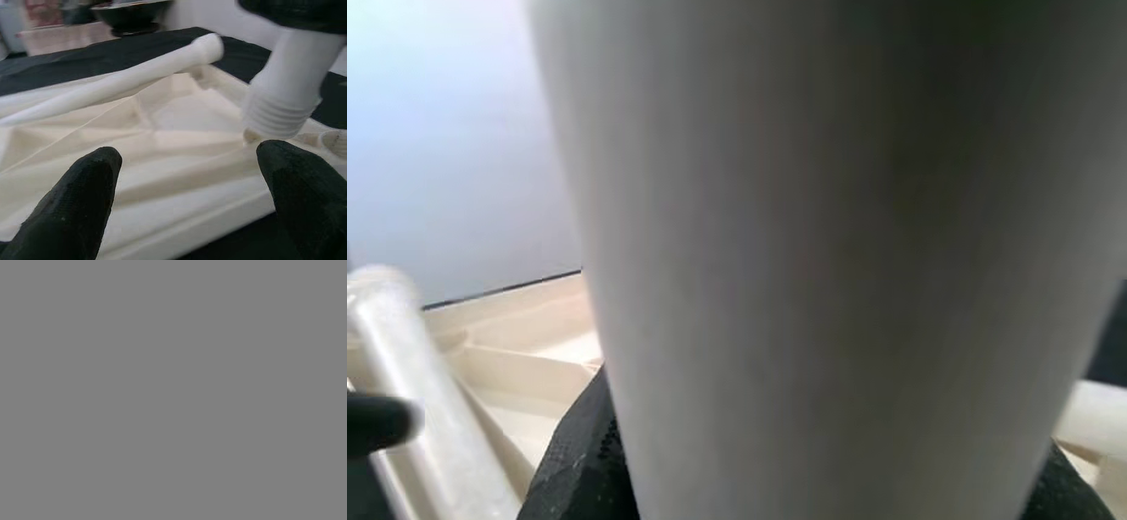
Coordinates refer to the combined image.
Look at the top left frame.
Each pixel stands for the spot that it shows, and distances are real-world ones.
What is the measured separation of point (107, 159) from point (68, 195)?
0.086 feet

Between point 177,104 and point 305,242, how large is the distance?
0.293m

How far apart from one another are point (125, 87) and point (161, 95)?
61 millimetres

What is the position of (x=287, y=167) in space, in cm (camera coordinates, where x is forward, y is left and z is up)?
(7.5, -3.8, -1.3)

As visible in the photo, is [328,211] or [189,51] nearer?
[328,211]

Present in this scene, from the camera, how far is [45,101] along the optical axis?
0.333 m

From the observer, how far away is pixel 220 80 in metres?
0.395

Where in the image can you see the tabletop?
(238, 238)

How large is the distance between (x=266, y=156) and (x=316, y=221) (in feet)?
0.109

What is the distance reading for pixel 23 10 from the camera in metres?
1.069

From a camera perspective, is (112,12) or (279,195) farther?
(112,12)

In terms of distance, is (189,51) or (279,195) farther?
(189,51)

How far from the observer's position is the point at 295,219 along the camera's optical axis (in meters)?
0.071

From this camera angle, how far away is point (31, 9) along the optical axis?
107.5 cm

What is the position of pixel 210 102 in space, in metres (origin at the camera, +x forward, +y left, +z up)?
(0.347, -0.055, 0.042)

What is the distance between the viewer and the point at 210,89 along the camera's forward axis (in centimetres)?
36.9

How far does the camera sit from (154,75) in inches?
15.02

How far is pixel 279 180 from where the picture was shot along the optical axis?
0.080 metres
